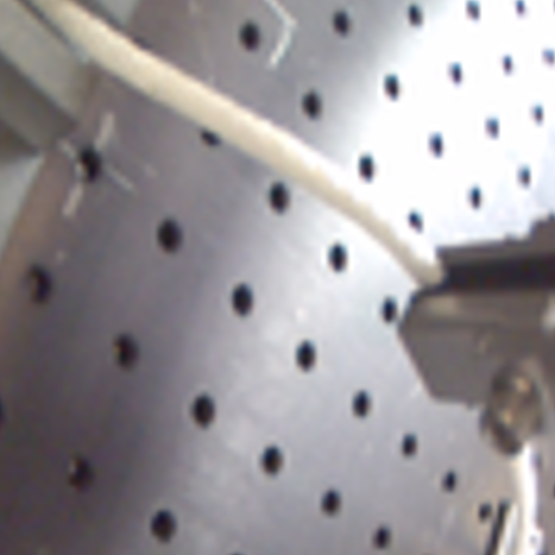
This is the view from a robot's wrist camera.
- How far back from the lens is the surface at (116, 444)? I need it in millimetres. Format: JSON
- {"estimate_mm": 150}
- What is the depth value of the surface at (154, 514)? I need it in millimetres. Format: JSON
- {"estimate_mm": 160}
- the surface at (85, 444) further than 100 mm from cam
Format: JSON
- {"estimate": true}
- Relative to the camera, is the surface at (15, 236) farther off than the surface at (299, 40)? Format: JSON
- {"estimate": false}
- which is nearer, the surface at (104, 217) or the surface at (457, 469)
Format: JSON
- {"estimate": "surface at (104, 217)"}
